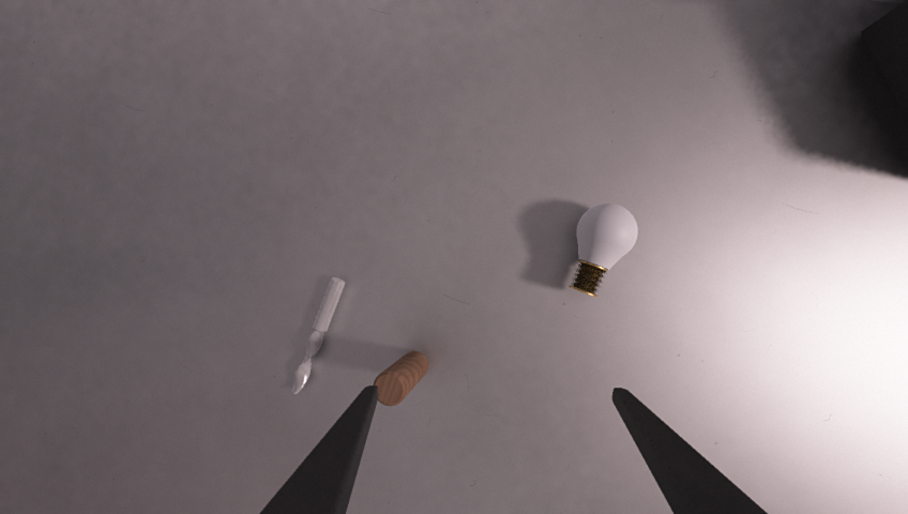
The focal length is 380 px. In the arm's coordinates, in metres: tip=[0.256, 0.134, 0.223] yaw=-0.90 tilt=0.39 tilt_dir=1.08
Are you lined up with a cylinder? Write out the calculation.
Cylinder: pixel (400, 378)
Going straight down, the gripper lands at: (508, 321)
Offset right in the image ≈ -0.053 m
Offset up in the image ≈ -0.024 m
Image right, in the arm's axes = (cos(yaw), sin(yaw)) = (cos(-0.90), sin(-0.90)) = (0.622, -0.783)
Image up, in the arm's axes = (-sin(yaw), cos(yaw)) = (0.783, 0.622)
Move = offset right × image right + offset up × image up = -0.053 × (0.622, -0.783) + (-0.024) × (0.783, 0.622) = (-0.052, 0.027) m
Target = tip + move = (0.256, 0.134) + (-0.052, 0.027) = (0.204, 0.161) m
Distance to move = √((-0.052)² + 0.027²) = 0.059 m
Lined up (within 0.02 m)? 0.059 ≥ 0.02, so no
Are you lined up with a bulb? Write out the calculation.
Bulb: pixel (602, 243)
Going straight down, the gripper lands at: (508, 321)
Offset right in the image ≈ 0.050 m
Offset up in the image ≈ 0.047 m
Image right, in the arm's axes = (cos(yaw), sin(yaw)) = (cos(-0.90), sin(-0.90)) = (0.622, -0.783)
Image up, in the arm's axes = (-sin(yaw), cos(yaw)) = (0.783, 0.622)
Move = offset right × image right + offset up × image up = 0.050 × (0.622, -0.783) + 0.047 × (0.783, 0.622) = (0.068, -0.010) m
Target = tip + move = (0.256, 0.134) + (0.068, -0.010) = (0.324, 0.124) m
Distance to move = √(0.068² + (-0.010)²) = 0.069 m
Lined up (within 0.02 m)? 0.069 ≥ 0.02, so no
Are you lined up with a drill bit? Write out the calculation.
Drill bit: pixel (318, 331)
Going straight down, the gripper lands at: (508, 321)
Offset right in the image ≈ -0.123 m
Offset up in the image ≈ -0.009 m
Image right, in the arm's axes = (cos(yaw), sin(yaw)) = (cos(-0.90), sin(-0.90)) = (0.622, -0.783)
Image up, in the arm's axes = (-sin(yaw), cos(yaw)) = (0.783, 0.622)
Move = offset right × image right + offset up × image up = -0.123 × (0.622, -0.783) + (-0.009) × (0.783, 0.622) = (-0.084, 0.091) m
Target = tip + move = (0.256, 0.134) + (-0.084, 0.091) = (0.172, 0.225) m
Distance to move = √((-0.084)² + 0.091²) = 0.124 m
Lined up (within 0.02 m)? 0.124 ≥ 0.02, so no
